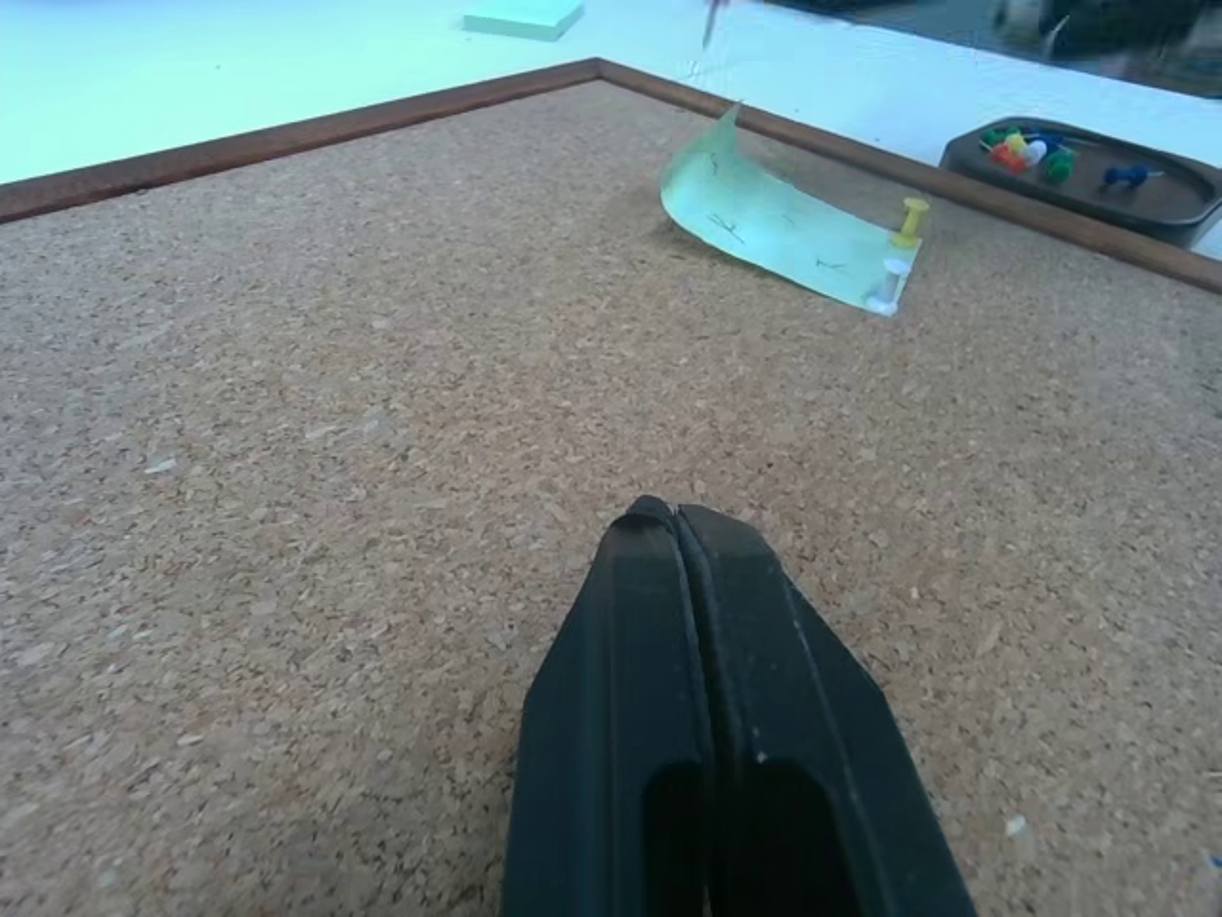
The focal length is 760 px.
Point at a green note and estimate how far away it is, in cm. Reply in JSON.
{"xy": [781, 216], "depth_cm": 21.5}
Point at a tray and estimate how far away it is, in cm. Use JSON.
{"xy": [1091, 169], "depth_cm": 27.7}
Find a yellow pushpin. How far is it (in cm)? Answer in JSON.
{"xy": [911, 216], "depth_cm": 20.8}
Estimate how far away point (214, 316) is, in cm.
15.7
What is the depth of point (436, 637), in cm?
10.4
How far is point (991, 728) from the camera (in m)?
0.101
